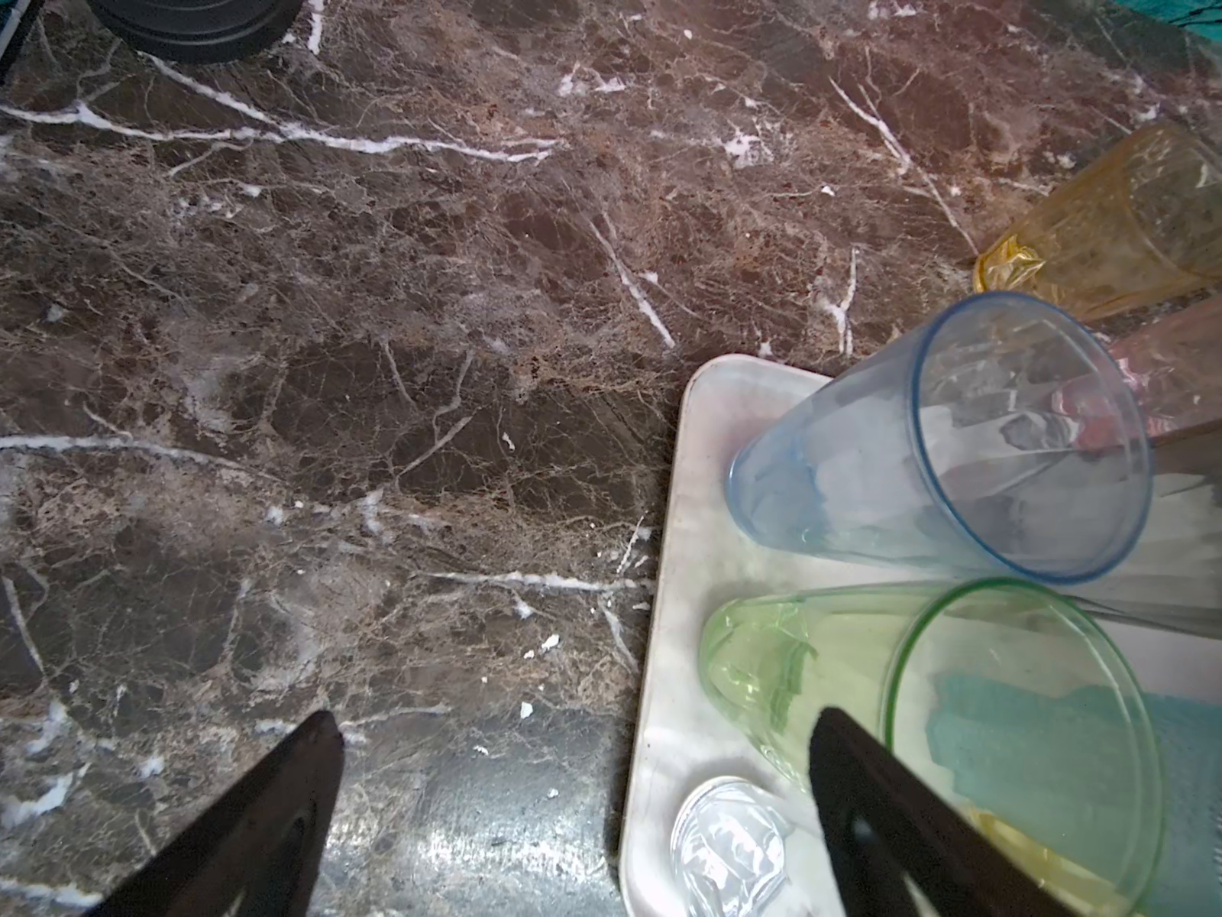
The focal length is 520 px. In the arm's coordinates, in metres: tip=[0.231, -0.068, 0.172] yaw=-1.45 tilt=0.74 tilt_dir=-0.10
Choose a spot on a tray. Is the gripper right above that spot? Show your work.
Tray: pixel (741, 393)
Where the gripper would land: (507, 641)
Offset right in the image ≈ 0.128 m
Offset up in the image ≈ 0.123 m
Image right, in the arm's axes = (cos(yaw), sin(yaw)) = (cos(-1.45), sin(-1.45)) = (0.121, -0.993)
Image up, in the arm's axes = (-sin(yaw), cos(yaw)) = (0.993, 0.121)
Move = offset right × image right + offset up × image up = 0.128 × (0.121, -0.993) + 0.123 × (0.993, 0.121) = (0.138, -0.112) m
Target = tip + move = (0.231, -0.068) + (0.138, -0.112) = (0.369, -0.180) m
Length of the move = √(0.138² + (-0.112)²) = 0.178 m
Lined up (within 0.02 m)? 0.178 ≥ 0.02, so no
